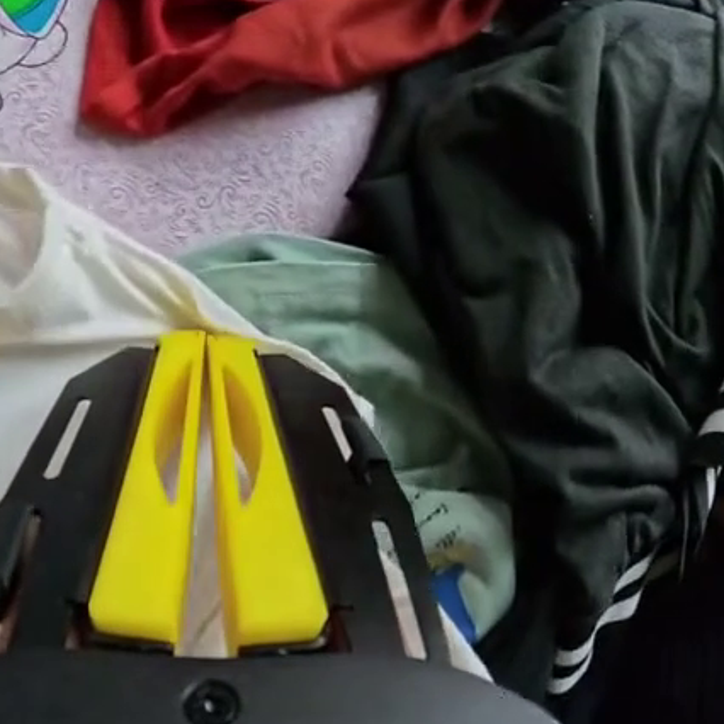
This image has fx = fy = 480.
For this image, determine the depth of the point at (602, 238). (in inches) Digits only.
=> 7.3
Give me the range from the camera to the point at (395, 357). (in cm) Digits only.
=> 19.5
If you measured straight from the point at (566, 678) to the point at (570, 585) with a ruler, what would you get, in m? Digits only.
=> 0.054
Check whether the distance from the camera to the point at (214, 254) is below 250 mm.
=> Yep.
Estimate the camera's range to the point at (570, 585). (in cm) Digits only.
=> 16.1
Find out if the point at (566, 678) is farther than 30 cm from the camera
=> Nope.
